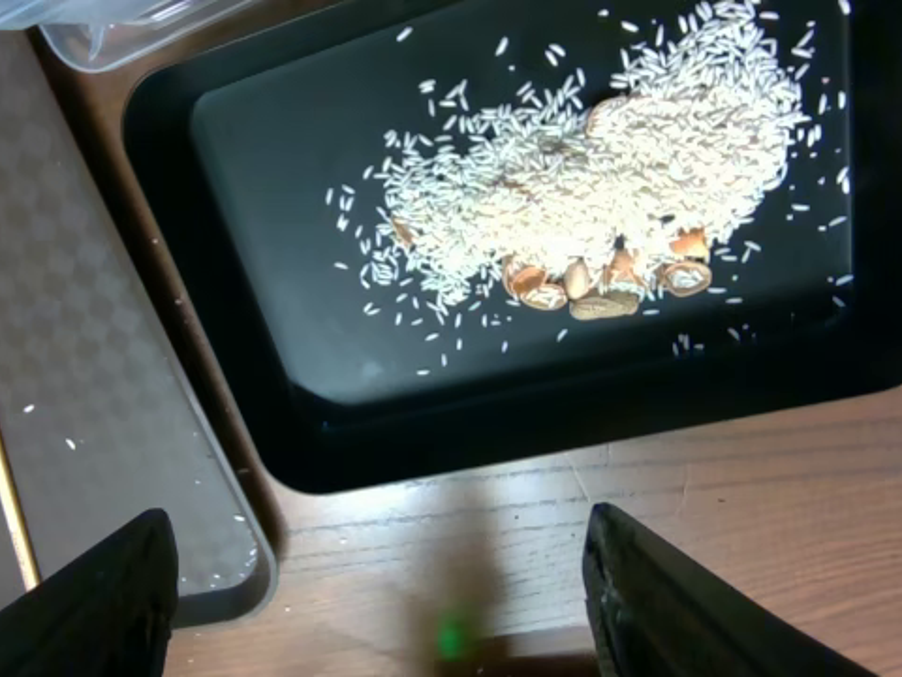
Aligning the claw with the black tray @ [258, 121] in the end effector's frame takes 47 mm left and 47 mm up.
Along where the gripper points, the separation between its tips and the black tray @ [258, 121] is 195 mm.
